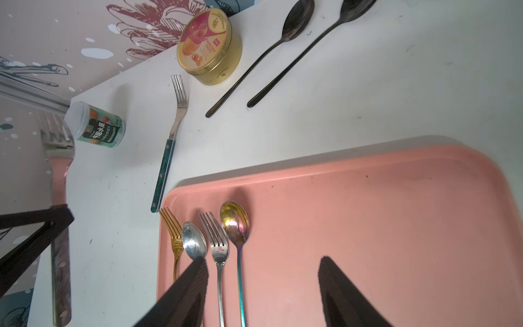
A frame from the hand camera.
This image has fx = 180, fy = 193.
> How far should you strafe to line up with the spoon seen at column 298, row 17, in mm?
right 48
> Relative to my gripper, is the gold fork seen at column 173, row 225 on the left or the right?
left
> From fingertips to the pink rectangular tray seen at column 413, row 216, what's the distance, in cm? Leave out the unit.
16.1
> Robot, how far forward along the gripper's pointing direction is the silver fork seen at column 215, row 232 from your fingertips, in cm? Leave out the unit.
11.5
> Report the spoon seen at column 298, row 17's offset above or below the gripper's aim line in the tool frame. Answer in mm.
up 140
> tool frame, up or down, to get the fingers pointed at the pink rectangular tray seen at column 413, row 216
down
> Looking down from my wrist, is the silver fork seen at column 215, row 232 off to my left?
yes
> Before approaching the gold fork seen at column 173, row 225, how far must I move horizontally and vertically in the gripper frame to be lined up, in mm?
left 131, down 110
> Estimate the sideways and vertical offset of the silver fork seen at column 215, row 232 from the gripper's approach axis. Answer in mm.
left 63, down 98
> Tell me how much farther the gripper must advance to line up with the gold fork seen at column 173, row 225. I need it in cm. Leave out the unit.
13.8
